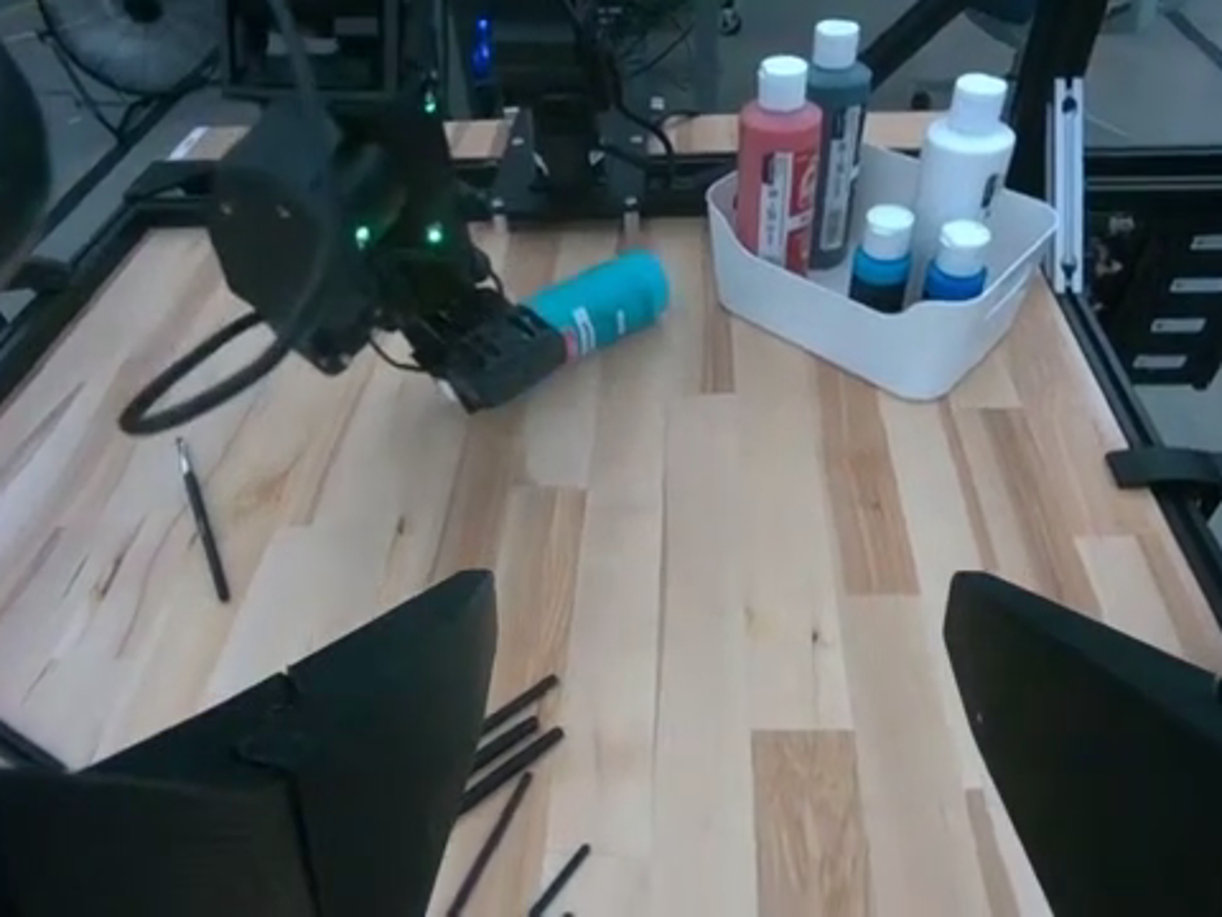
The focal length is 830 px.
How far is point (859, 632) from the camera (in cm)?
40.7
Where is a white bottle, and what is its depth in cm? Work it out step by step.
Pixel: (968, 149)
Endpoints: (919, 161), (1000, 181)
Apparent size = √((1000 - 919)² + (181 - 161)²) = 83 px
True size ≈ 4.6 cm
Distance from the camera = focal length · true size / apparent size = 830 · 4.6 / 83 = 46.0 cm
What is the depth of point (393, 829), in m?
0.073
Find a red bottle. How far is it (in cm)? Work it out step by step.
Pixel: (780, 118)
Endpoints: (776, 260), (782, 56)
Apparent size = √((782 - 776)² + (260 - 56)²) = 204 px
True size ≈ 11.9 cm
Distance from the camera = focal length · true size / apparent size = 830 · 11.9 / 204 = 48.4 cm
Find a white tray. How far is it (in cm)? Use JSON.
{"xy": [917, 347], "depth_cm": 48.6}
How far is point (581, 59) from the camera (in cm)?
58.0
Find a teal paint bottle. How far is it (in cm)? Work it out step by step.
Pixel: (604, 304)
Endpoints: (587, 270), (618, 340)
Apparent size = √((618 - 587)² + (340 - 270)²) = 77 px
True size ≈ 4.9 cm
Distance from the camera = focal length · true size / apparent size = 830 · 4.9 / 77 = 52.8 cm
